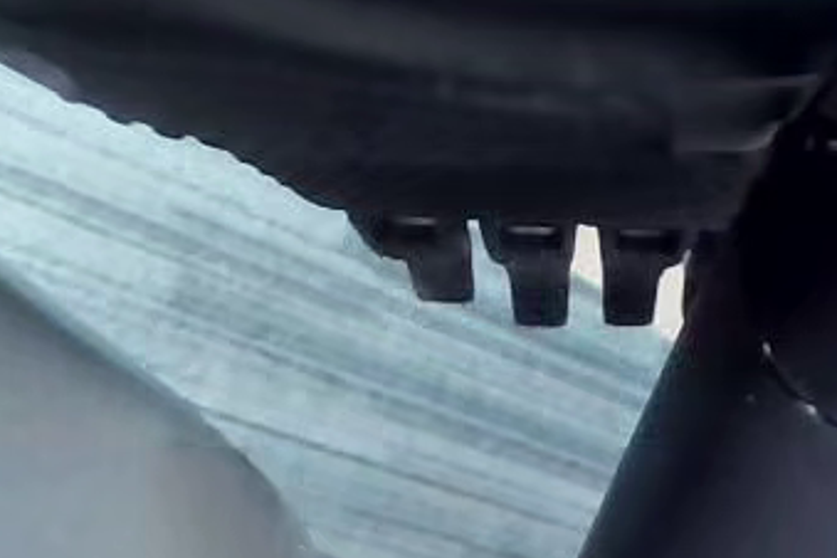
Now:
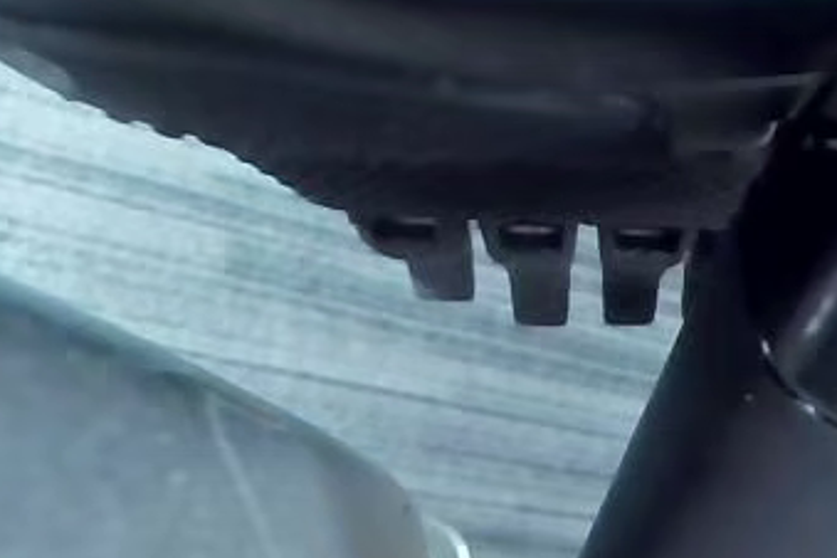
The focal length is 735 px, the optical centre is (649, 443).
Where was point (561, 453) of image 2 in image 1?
[499, 534]
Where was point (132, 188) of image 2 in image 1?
[88, 209]
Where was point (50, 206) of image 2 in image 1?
out of view
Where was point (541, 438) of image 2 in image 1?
[478, 515]
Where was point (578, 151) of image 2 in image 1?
on the gripper
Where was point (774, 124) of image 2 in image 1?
on the gripper
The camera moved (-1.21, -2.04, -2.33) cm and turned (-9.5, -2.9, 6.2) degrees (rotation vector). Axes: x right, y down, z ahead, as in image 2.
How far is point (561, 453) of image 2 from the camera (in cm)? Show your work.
Match in image 1: (499, 534)
Lens distortion: small
With the camera's turn undone = (499, 534) rotated by (9.5, 2.9, -6.2) degrees = (542, 425)
Shift in y = 425 - 453 = -28 px
Pixels from centre = 425 - 443 = -18 px
Depth = (focal length × move down - pixels from centre × move ahead) / shift = (735 × (-2.04) - (-18) × (-2.33)) / (-28) = (-1499.4 - 41.94) / (-28) = -1541.34 / (-28) = 55.0 cm
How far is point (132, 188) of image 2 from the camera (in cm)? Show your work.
Match in image 1: (88, 209)
Lens distortion: small
With the camera's turn undone = (88, 209) rotated by (9.5, 2.9, -6.2) degrees = (84, 142)
Shift in x = 84 - 132 = -48 px
Pixels from centre = 84 - 649 = -565 px
Depth = (focal length × move right - pixels from centre × move ahead) / shift = (735 × (-1.21) - (-565) × (-2.33)) / (-48) = (-889.35 - 1316.45) / (-48) = -2205.8 / (-48) = 46.0 cm
